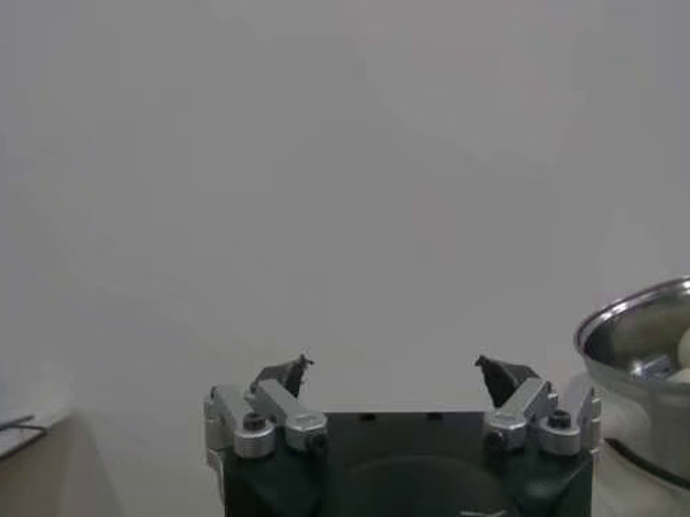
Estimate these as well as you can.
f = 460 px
How far into the scene is the point at <634, 446>, counting from the camera, in centimeters? Looks like 31.2 centimeters.
Is the point at <555, 135> out past 100 centimeters from the camera? (yes/no) No
From the camera, how far is the point at <603, 104>, in centimeters? About 61.9 centimeters from the camera.
